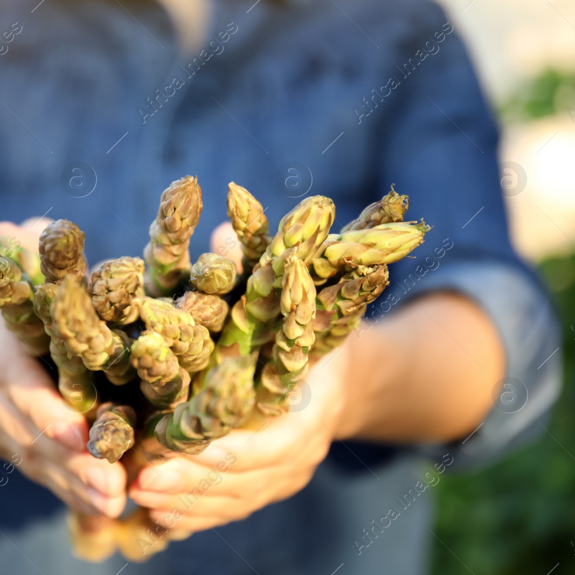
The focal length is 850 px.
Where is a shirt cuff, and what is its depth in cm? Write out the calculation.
Position in the image: (519, 350)
Endpoints: (500, 264), (511, 448)
Span in pixels = √((511 - 500)² + (448 - 264)²) = 184 px
Actual span ≈ 10.9 cm
Depth = focal length · actual span / span in pixels = 850 · 10.9 / 184 = 50.4 cm
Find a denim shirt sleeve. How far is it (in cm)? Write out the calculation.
Position in the image: (468, 240)
Endpoints: (436, 8), (519, 440)
Span in pixels = √((519 - 436)² + (440 - 8)²) = 440 px
Actual span ≈ 27.1 cm
Depth = focal length · actual span / span in pixels = 850 · 27.1 / 440 = 52.4 cm
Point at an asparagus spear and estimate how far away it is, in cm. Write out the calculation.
Position in the image: (289, 337)
Endpoints: (274, 415), (303, 261)
Span in pixels = √((303 - 274)² + (415 - 261)²) = 157 px
Actual span ≈ 5.5 cm
Depth = focal length · actual span / span in pixels = 850 · 5.5 / 157 = 29.8 cm
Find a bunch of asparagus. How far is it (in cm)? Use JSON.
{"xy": [178, 323], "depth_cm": 29.8}
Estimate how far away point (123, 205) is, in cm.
53.1
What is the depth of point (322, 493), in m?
0.548
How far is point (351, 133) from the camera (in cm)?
54.7
